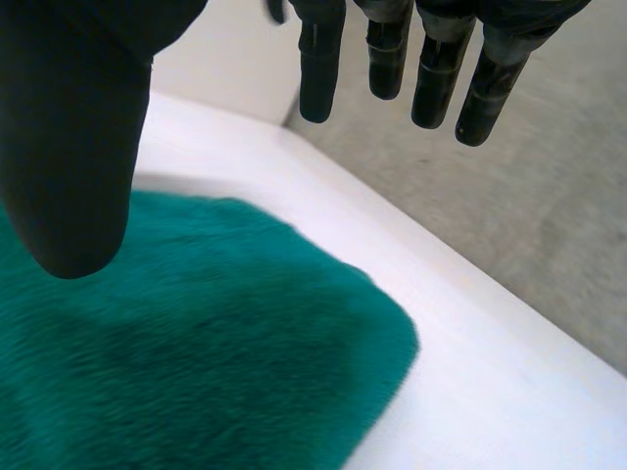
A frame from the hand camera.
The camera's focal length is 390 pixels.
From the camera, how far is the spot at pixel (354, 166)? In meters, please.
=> 0.805
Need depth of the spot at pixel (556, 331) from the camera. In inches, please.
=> 21.7
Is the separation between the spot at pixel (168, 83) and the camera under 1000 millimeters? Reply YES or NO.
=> YES
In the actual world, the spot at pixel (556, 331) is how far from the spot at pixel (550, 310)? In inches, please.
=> 1.3
